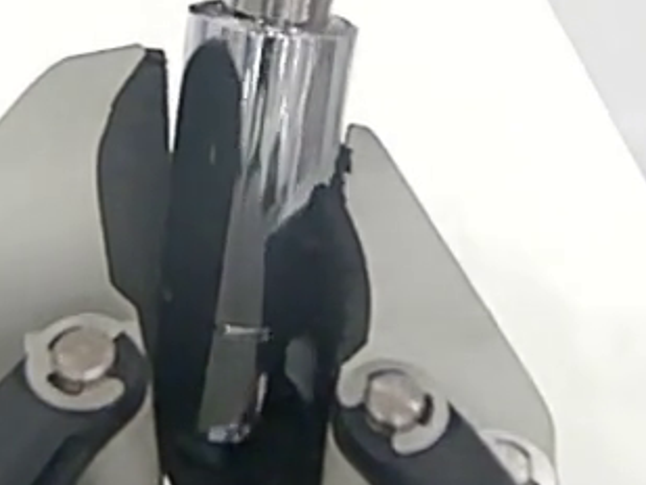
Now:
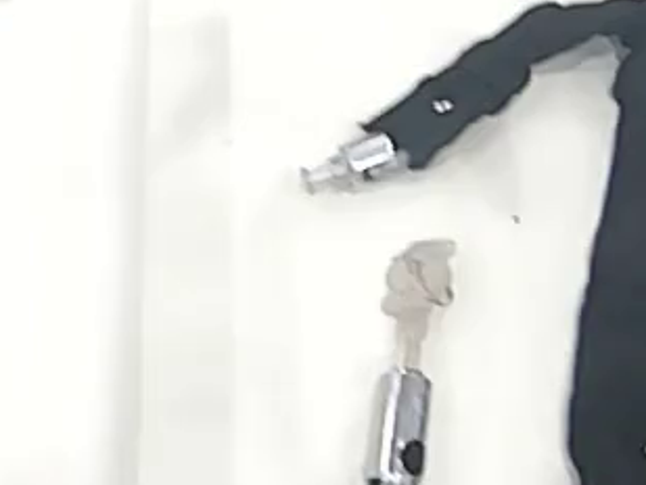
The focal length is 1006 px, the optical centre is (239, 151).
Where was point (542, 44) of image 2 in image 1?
hidden
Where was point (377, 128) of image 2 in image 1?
hidden
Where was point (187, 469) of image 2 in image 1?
out of view
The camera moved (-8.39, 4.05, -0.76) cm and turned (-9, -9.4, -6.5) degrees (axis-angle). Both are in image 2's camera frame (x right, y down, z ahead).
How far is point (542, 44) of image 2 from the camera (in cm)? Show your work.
Match in image 1: hidden, so can't triangulate
Depth by eye: about 38.3 cm
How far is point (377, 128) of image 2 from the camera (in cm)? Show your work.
Match in image 1: hidden, so can't triangulate
Depth by eye: about 37.9 cm
